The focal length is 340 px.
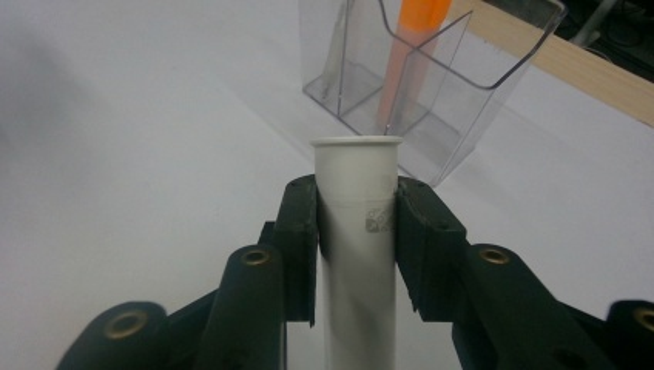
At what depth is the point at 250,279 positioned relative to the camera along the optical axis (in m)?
0.063

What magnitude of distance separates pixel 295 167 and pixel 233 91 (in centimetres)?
8.6

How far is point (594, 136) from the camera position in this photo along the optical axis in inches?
9.76

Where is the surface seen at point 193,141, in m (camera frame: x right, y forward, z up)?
(-0.091, 0.230, 0.031)

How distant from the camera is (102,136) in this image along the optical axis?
22.9 cm

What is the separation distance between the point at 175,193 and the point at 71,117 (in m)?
0.106

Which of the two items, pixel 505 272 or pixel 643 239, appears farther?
pixel 643 239

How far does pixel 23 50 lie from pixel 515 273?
371mm

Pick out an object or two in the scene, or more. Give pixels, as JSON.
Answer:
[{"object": "clear holder", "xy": [431, 85]}]

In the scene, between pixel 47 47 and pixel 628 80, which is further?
pixel 628 80

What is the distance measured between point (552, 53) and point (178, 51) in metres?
0.354

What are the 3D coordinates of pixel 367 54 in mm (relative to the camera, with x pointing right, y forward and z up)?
(23, 182, 71)

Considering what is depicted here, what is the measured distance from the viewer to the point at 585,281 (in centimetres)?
18.9

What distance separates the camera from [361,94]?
0.681 ft

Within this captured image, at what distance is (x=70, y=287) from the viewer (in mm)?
175

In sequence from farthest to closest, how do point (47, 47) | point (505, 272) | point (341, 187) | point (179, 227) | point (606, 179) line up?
point (47, 47), point (606, 179), point (179, 227), point (341, 187), point (505, 272)

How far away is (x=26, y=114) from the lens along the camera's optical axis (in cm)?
23.6

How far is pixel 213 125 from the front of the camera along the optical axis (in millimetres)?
238
